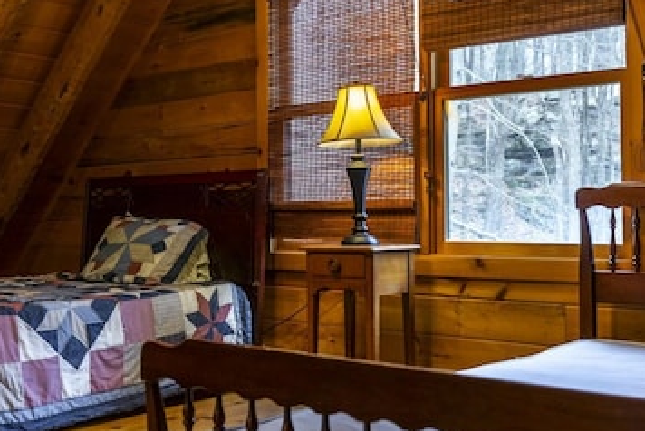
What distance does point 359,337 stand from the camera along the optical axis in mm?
3993

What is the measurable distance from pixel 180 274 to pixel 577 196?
192 centimetres

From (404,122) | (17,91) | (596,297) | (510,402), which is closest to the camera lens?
(510,402)

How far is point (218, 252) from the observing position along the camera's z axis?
4.44 meters

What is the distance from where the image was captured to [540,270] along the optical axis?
346cm

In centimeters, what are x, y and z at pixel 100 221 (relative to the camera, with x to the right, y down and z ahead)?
(-131, 4, 506)

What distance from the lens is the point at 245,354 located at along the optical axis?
160 cm

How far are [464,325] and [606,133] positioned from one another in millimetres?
958

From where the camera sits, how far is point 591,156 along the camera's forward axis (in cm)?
342

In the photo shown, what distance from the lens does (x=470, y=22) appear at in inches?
144

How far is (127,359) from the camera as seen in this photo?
3537 millimetres

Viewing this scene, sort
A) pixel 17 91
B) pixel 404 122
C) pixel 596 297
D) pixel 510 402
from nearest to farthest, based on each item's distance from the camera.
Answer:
pixel 510 402
pixel 596 297
pixel 404 122
pixel 17 91

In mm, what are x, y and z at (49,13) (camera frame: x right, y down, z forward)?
(-1423, -1055, 4433)

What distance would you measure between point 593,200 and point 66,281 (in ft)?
8.39

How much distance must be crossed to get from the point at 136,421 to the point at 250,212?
4.07ft

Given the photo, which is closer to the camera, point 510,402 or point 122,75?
point 510,402

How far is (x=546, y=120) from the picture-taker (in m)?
3.54

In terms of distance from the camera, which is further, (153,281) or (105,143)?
(105,143)

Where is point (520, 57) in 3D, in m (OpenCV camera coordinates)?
(0.80, -0.64, 3.60)

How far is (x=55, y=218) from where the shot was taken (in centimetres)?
555

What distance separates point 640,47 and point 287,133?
68.0 inches

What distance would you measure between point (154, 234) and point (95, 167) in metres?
1.24

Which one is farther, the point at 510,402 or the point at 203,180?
the point at 203,180
